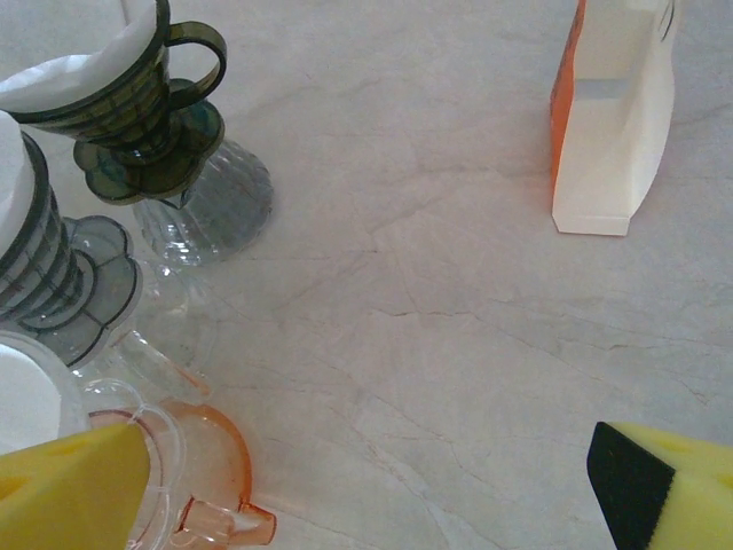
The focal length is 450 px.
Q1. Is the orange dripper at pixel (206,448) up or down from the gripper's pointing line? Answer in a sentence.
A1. In the tool frame, the vertical direction toward the orange dripper at pixel (206,448) is down.

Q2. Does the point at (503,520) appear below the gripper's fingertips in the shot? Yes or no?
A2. Yes.

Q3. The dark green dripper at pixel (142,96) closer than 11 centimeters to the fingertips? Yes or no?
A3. No.

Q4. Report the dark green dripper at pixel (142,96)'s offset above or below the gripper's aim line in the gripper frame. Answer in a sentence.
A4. For the arm to point straight at the dark green dripper at pixel (142,96), its up/down shift in gripper coordinates is 5.4 centimeters up.

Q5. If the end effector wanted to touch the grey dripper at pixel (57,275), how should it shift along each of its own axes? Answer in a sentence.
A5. Measured from the fingertips in the end effector's frame, the grey dripper at pixel (57,275) lies 16.2 centimeters left, 3.1 centimeters down and 14.3 centimeters forward.

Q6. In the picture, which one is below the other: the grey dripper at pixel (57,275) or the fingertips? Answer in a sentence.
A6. In the picture, the fingertips are below the grey dripper at pixel (57,275).

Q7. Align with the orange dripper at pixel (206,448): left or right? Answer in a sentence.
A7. Horizontally, the orange dripper at pixel (206,448) is offset from the gripper to the left.

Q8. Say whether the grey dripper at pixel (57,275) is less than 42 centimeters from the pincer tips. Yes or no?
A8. Yes.

